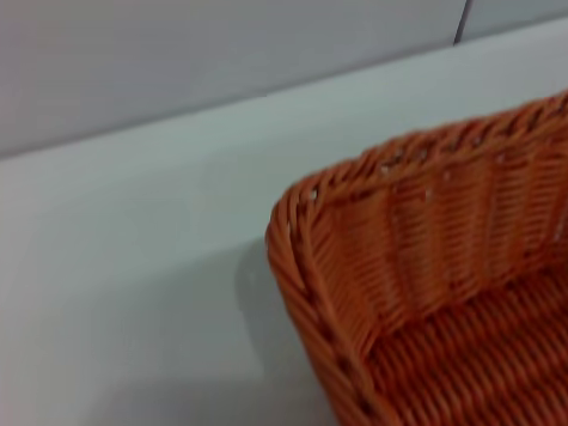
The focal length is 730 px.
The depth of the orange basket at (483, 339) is 33.7 cm.
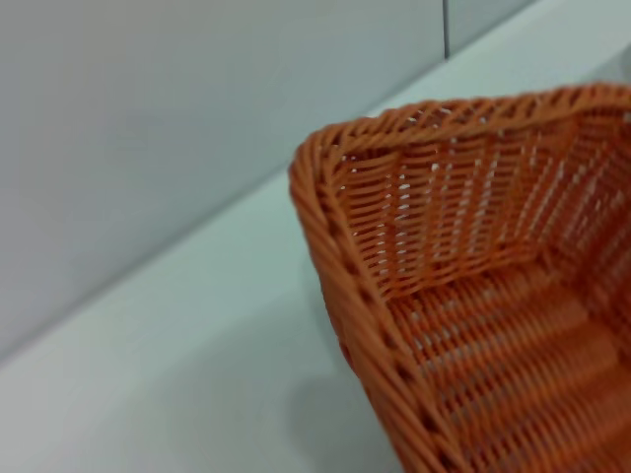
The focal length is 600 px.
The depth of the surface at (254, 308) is 37.0 cm.
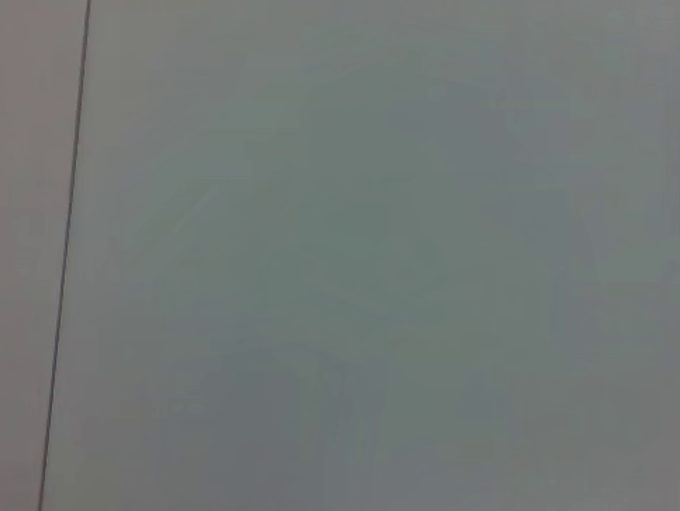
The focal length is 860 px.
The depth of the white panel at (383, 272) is 49.0 cm.
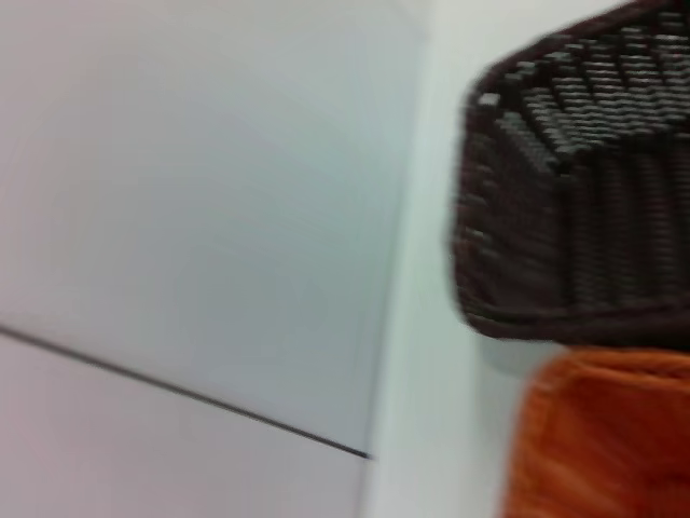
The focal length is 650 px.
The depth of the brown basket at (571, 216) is 47.3 cm.
